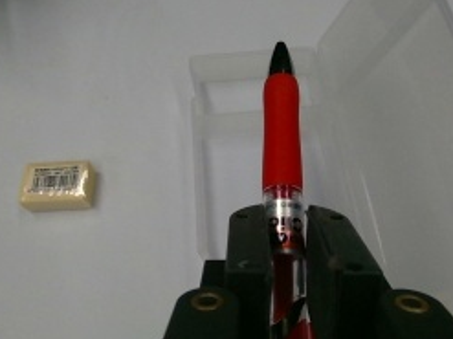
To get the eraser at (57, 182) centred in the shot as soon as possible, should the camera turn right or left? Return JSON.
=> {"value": "left"}
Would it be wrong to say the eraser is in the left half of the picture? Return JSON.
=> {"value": "no"}
